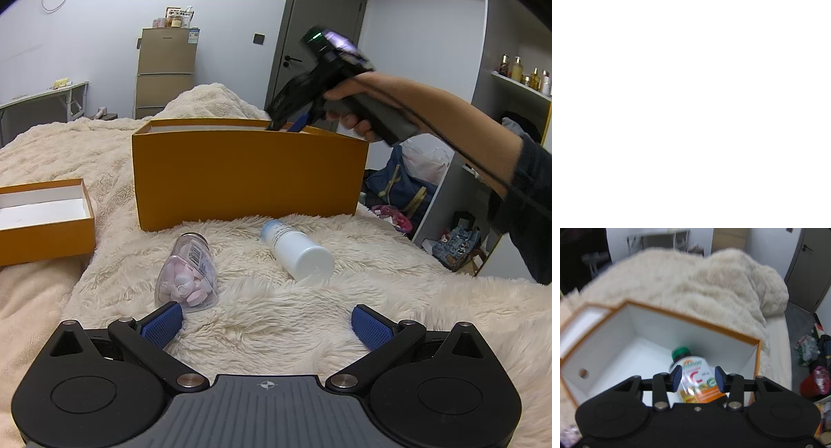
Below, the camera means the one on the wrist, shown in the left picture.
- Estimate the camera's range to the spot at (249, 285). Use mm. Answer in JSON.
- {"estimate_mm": 169}
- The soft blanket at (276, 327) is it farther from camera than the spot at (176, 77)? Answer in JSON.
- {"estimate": false}
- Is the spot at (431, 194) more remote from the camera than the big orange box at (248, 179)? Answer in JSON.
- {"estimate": true}
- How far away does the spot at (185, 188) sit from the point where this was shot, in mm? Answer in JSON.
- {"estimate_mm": 266}
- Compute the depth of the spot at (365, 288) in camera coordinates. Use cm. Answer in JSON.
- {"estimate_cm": 16.5}
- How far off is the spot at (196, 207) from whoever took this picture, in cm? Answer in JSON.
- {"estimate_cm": 27.6}
